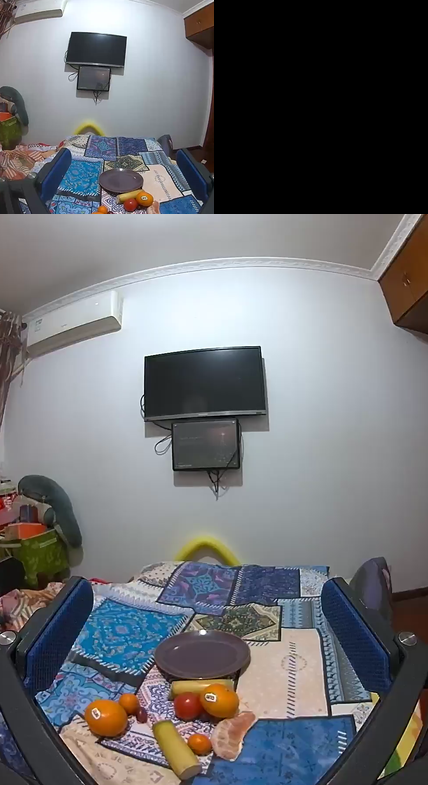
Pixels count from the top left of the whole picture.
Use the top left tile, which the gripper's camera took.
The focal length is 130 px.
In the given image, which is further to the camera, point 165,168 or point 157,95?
point 157,95

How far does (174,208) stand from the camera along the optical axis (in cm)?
29.3

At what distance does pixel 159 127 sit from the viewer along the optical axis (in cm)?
173.4

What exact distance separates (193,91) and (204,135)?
2.967 feet

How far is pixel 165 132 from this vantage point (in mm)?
1763

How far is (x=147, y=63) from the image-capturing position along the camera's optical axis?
5.228 ft

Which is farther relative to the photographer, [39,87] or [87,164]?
[39,87]

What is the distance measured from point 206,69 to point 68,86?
236.9 cm

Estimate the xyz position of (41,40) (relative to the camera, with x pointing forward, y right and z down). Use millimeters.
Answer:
(1399, -931, -904)

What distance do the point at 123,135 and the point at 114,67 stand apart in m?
0.91

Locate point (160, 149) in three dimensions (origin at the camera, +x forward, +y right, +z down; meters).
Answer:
(0.778, 0.360, 0.291)

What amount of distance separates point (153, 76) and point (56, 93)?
1.30m

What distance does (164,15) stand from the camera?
1.51m

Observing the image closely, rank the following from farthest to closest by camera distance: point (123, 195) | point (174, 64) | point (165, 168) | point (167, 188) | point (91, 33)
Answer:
1. point (174, 64)
2. point (91, 33)
3. point (165, 168)
4. point (167, 188)
5. point (123, 195)

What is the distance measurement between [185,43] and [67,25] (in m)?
1.86

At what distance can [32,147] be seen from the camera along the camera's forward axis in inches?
36.22

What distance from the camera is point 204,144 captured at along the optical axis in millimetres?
1776

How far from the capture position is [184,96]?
5.652 feet

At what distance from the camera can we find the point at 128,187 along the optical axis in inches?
16.91

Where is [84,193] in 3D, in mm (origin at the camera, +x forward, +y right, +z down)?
(401, -102, 332)

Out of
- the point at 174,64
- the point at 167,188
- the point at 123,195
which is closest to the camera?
the point at 123,195

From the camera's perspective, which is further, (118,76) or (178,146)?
(178,146)

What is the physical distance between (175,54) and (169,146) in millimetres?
1405
